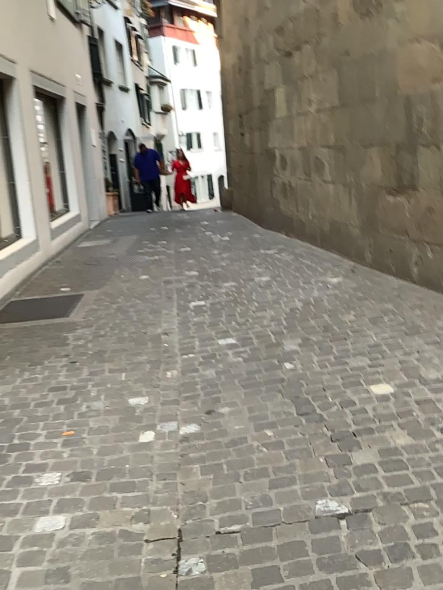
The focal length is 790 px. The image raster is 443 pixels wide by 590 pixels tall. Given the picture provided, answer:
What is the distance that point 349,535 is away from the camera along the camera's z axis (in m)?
2.41

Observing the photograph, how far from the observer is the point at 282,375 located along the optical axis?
12.7ft

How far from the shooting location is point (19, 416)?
12.2 ft

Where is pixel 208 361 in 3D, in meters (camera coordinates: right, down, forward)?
(-0.07, 0.35, 4.29)

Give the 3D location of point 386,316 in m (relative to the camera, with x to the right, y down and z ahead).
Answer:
(0.94, 0.12, 4.54)

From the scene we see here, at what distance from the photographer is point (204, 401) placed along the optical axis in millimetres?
3702

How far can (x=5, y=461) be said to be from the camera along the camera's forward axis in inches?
127

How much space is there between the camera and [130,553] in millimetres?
2491

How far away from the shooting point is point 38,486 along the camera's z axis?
2.98 meters

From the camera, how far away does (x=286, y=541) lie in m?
2.43

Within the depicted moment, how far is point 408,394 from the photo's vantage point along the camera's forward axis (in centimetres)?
338
